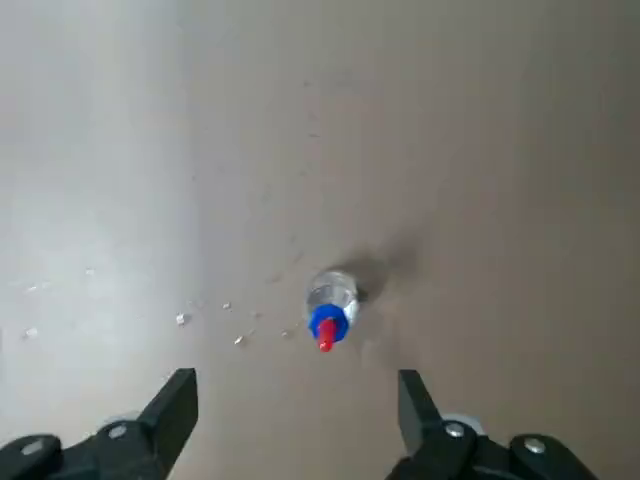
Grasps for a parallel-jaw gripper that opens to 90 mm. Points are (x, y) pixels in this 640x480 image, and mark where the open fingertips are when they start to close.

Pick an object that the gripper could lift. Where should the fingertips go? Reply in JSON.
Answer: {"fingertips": [[301, 294], [361, 344]]}

